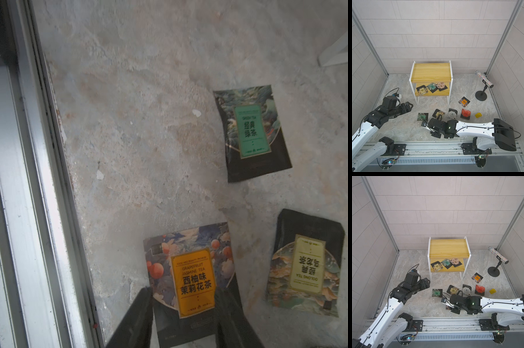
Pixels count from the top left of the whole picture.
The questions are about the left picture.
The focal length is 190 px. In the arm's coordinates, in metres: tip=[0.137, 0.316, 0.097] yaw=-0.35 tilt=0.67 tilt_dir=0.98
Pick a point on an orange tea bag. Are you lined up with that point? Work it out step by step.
Orange tea bag: pixel (193, 270)
Going straight down, the gripper lands at: (167, 263)
Offset right in the picture ~ 0.023 m
Offset up in the picture ~ -0.008 m
Picture right, in the arm's axes = (cos(yaw), sin(yaw)) = (cos(-0.35), sin(-0.35)) = (0.939, -0.343)
Picture up, in the arm's axes = (-sin(yaw), cos(yaw)) = (0.343, 0.939)
Move = offset right * picture right + offset up * picture up = 0.023 * (0.939, -0.343) + (-0.008) * (0.343, 0.939) = (0.019, -0.015) m
Goal = tip + move = (0.137, 0.316) + (0.019, -0.015) = (0.156, 0.301) m
Distance to move = sqrt(0.019**2 + (-0.015)**2) = 0.024 m
Lined up (within 0.02 m)? 0.024 >= 0.02, so no
